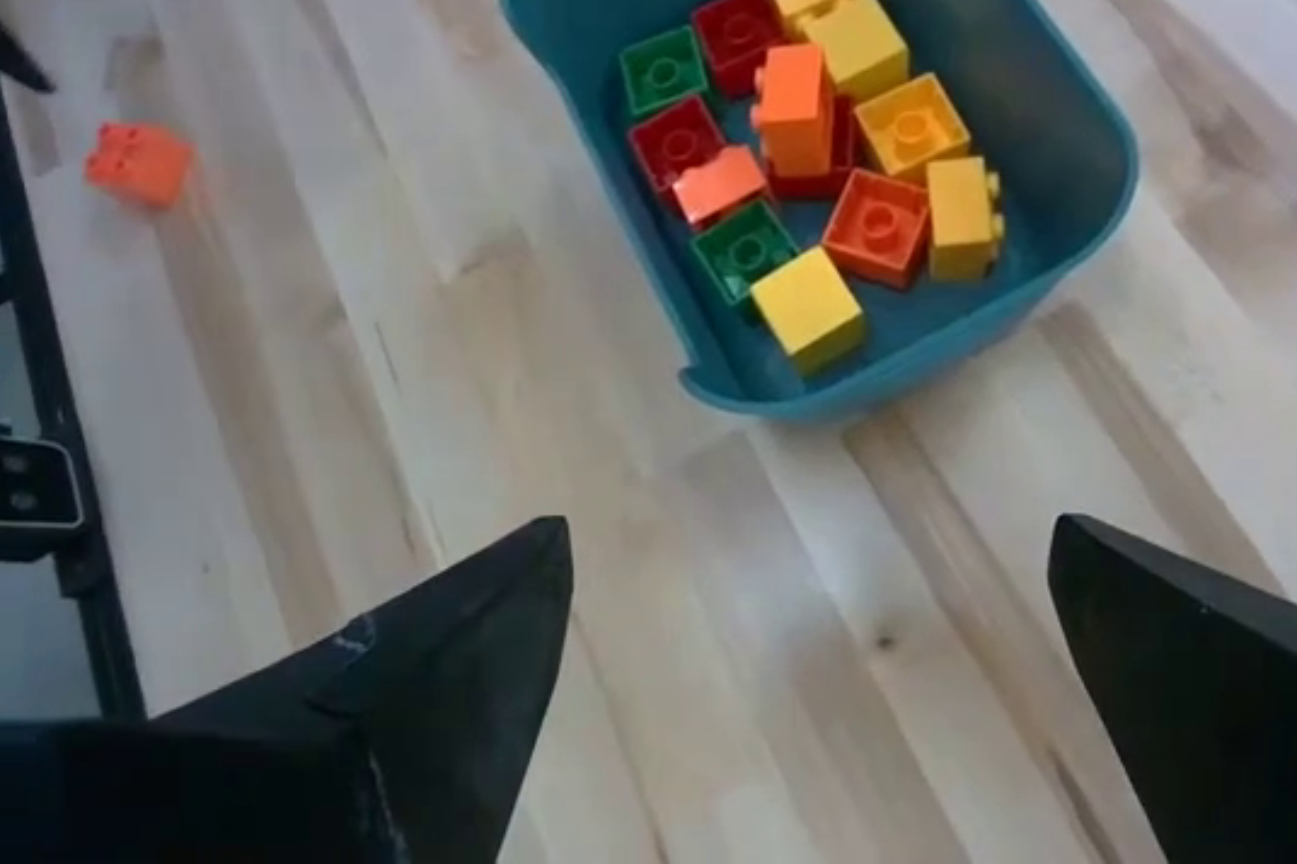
What's the as-the-crow-flies distance from the red block at (882, 221) to the green block at (659, 64), in meters? 0.112 m.
distance from camera to the green block at (659, 64), in meters? 0.315 m.
Planning a pinch grasp on the orange block at (790, 114): how wide is it, in meters? 0.027 m.
How wide does the hand have to open to take the yellow bar block at (804, 303), in meters? 0.029 m.
What's the 3D distance the yellow bar block at (804, 303) to the orange block at (790, 114), in meters? 0.063 m.
